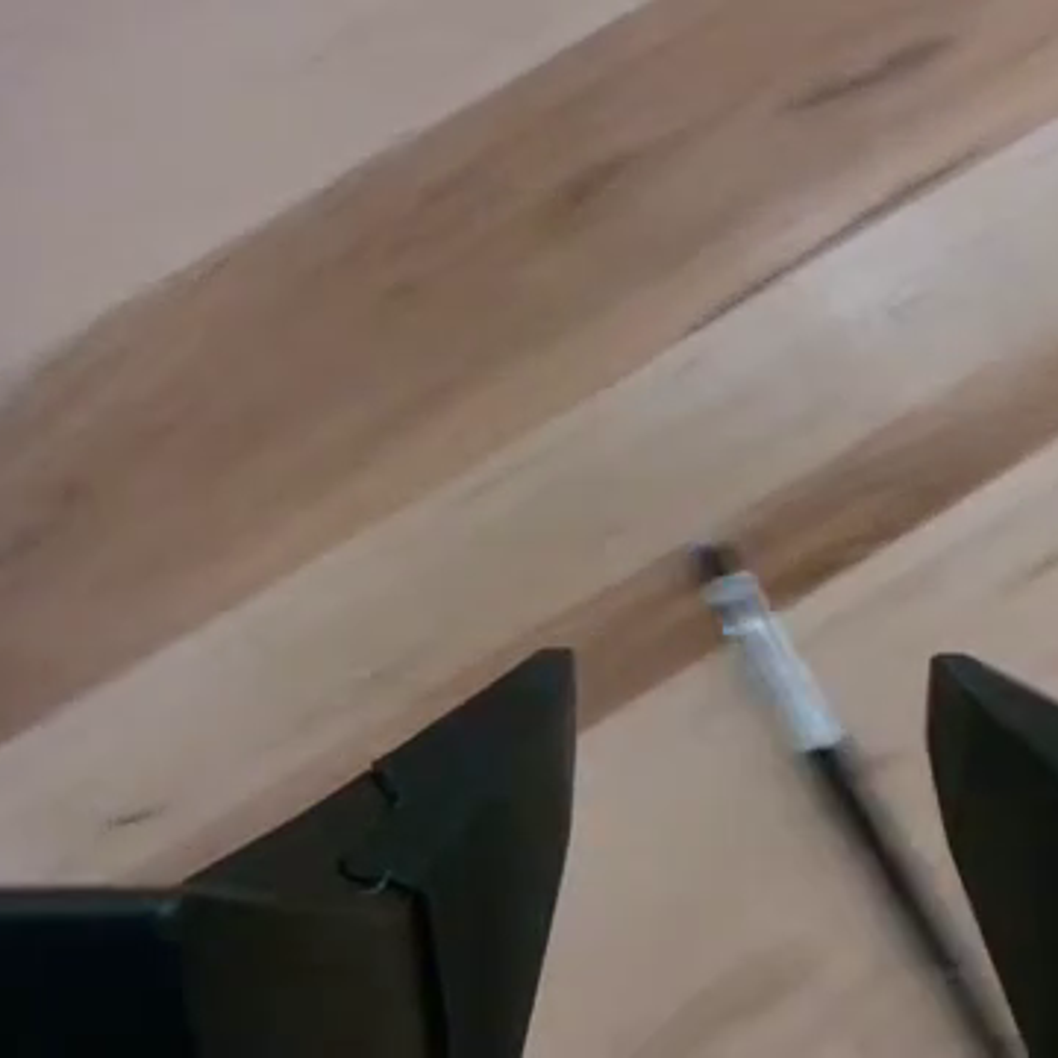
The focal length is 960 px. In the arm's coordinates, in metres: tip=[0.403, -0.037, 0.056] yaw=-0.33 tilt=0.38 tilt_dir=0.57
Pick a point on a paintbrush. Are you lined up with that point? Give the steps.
Paintbrush: at (753, 630)
Spot straight below the gripper: (658, 645)
Gap right in the picture ≈ 0.015 m
Gap up in the picture ≈ 0.001 m
Picture right, in the arm's axes = (cos(yaw), sin(yaw)) = (cos(-0.33), sin(-0.33)) = (0.946, -0.324)
Picture up, in the arm's axes = (-sin(yaw), cos(yaw)) = (0.324, 0.946)
Move = gap right · picture right + gap up · picture up = 0.015 · (0.946, -0.324) + 0.001 · (0.324, 0.946) = (0.015, -0.004) m
New position = tip + move = (0.403, -0.037) + (0.015, -0.004) = (0.418, -0.041) m
Distance to move = √(0.015² + (-0.004)²) = 0.016 m
Lined up (within 0.02 m)? 0.016 < 0.02, so yes
